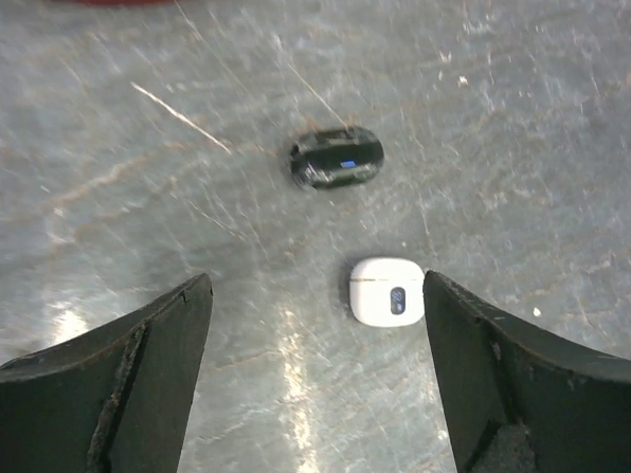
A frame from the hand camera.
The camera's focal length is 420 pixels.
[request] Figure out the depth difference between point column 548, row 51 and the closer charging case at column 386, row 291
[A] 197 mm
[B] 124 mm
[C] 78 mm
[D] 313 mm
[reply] B
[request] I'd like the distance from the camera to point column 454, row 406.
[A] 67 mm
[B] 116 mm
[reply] B
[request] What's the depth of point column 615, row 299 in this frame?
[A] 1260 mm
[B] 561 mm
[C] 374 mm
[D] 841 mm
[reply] C
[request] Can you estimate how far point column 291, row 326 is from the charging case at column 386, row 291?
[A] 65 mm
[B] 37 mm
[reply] A
